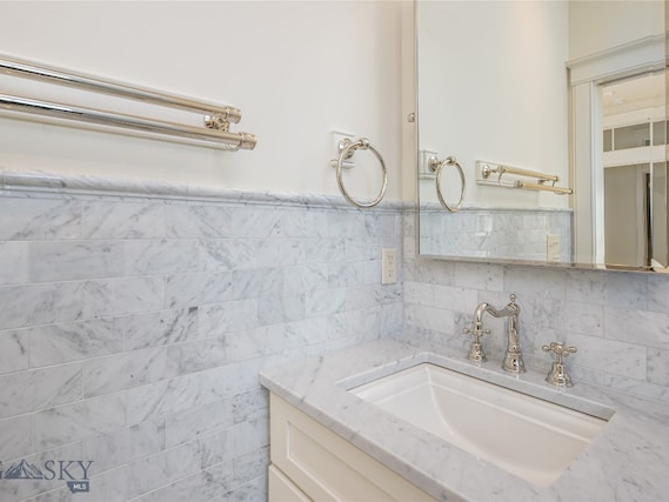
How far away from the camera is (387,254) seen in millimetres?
1179

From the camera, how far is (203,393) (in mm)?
817

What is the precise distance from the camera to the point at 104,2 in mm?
694

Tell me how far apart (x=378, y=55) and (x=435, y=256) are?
26.5 inches

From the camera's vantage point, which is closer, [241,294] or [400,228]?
[241,294]

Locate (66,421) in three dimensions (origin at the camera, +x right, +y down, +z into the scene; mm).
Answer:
(-497, 315, 659)

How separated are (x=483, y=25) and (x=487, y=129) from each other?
1.00 ft

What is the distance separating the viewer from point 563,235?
845 mm

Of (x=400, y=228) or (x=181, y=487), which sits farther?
(x=400, y=228)

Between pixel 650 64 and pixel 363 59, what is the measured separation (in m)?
0.71

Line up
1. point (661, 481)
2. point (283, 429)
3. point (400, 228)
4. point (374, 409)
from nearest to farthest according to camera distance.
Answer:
1. point (661, 481)
2. point (374, 409)
3. point (283, 429)
4. point (400, 228)

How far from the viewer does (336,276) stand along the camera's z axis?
3.46 ft

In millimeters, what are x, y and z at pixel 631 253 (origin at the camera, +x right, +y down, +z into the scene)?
(597, 5, 740)

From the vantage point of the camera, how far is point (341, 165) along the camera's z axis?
1.02m

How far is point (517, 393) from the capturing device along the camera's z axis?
84 cm

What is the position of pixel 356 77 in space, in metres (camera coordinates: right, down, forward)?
(0.07, -0.54, 1.12)

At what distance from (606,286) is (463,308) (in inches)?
13.8

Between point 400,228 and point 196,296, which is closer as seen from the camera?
point 196,296

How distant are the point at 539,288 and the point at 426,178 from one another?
0.46 metres

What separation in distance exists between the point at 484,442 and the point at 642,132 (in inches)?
29.0

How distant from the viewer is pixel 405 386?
0.94 metres

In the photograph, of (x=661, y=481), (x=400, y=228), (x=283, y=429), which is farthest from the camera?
(x=400, y=228)

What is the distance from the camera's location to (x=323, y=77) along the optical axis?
103 cm
